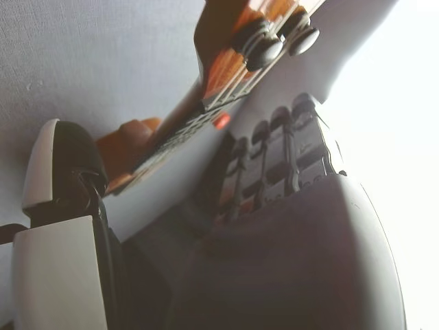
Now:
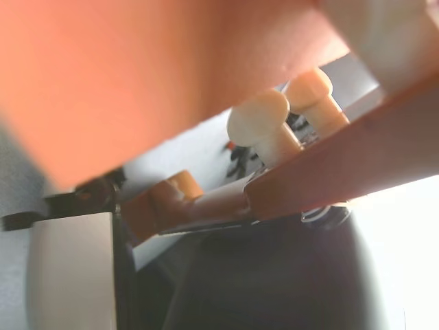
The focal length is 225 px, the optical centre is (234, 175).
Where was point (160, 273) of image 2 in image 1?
[138, 251]
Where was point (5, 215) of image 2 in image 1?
out of view
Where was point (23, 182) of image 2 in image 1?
out of view
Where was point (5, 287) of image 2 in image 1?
out of view
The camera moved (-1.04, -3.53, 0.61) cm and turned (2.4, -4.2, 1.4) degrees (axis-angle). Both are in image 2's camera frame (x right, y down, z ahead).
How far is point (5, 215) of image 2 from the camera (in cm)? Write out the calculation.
Same point in image 1: out of view, so can't triangulate
Estimated depth ≈ 15.6 cm
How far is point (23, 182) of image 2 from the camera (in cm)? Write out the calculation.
Same point in image 1: out of view, so can't triangulate
Estimated depth ≈ 14.9 cm
